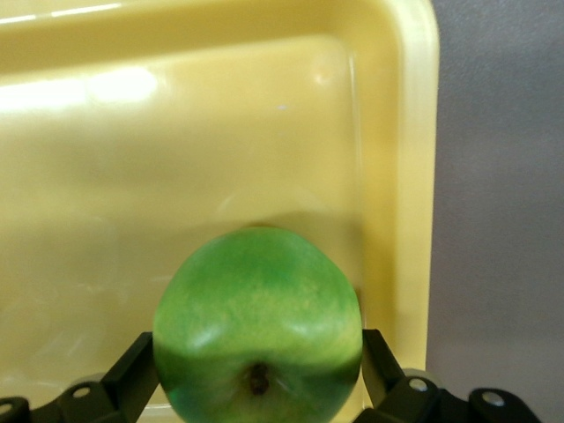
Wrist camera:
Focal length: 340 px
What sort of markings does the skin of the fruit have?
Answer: Faint, paler mottling
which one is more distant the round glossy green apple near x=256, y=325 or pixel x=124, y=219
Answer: pixel x=124, y=219
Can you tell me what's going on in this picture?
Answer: A black gripper is closed around a piece of green fruit that looks like an apple, over a yellow plastic tray on a grey surface.
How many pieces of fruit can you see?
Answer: Just one
